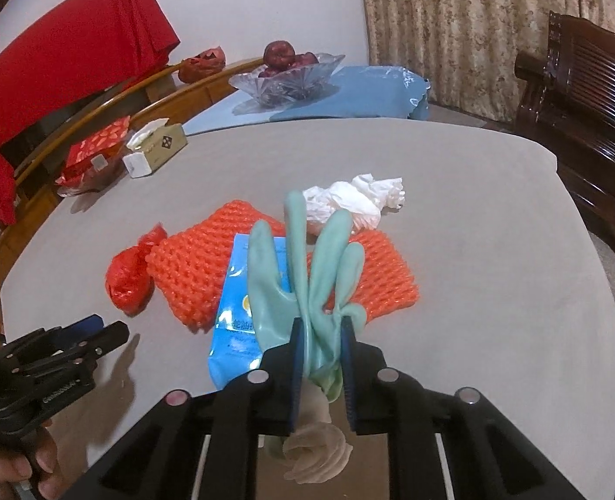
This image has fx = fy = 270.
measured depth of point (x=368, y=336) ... 15.7 cm
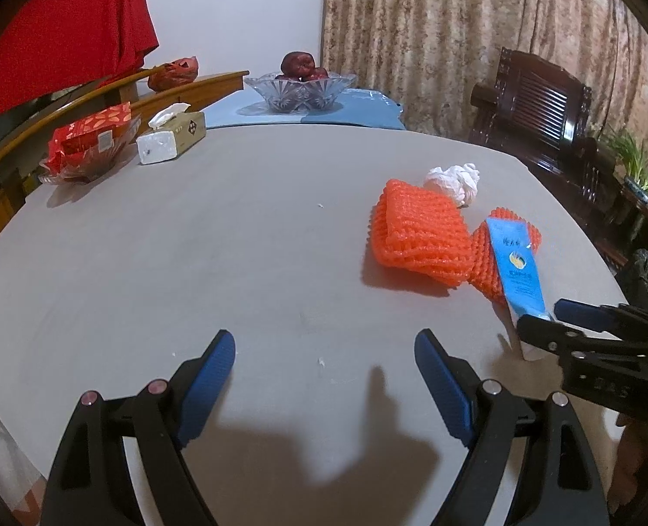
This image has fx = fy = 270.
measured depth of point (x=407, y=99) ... 183.3 cm
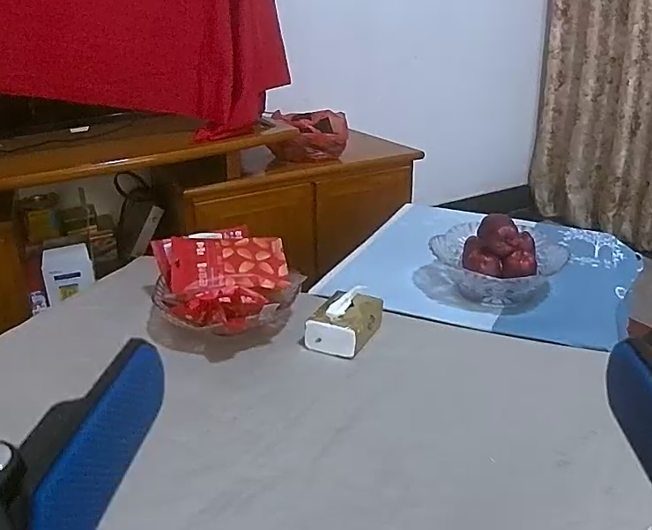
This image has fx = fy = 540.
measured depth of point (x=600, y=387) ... 72.8 cm
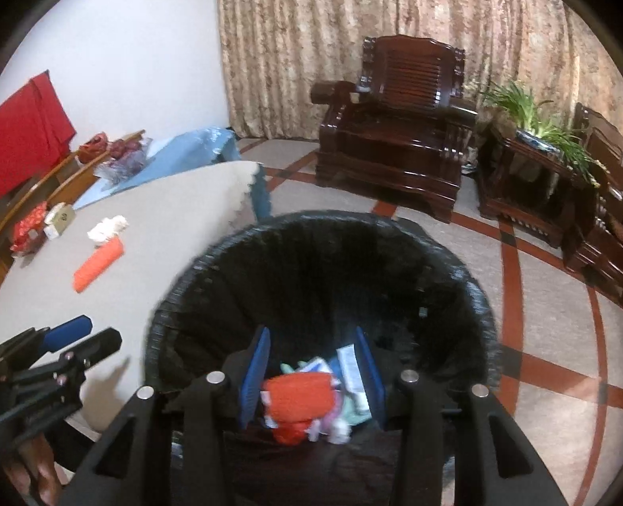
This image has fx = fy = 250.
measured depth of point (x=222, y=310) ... 27.8 cm
